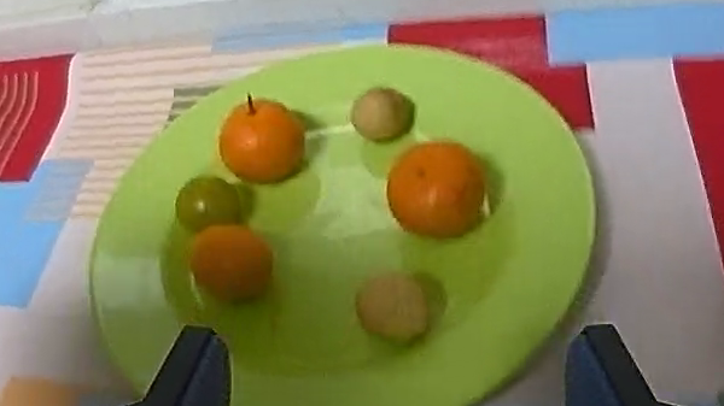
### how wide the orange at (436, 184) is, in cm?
roughly 3.9 cm

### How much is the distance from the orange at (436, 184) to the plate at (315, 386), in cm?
approx 8.9 cm

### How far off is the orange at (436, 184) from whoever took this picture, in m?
Its depth is about 0.287 m.

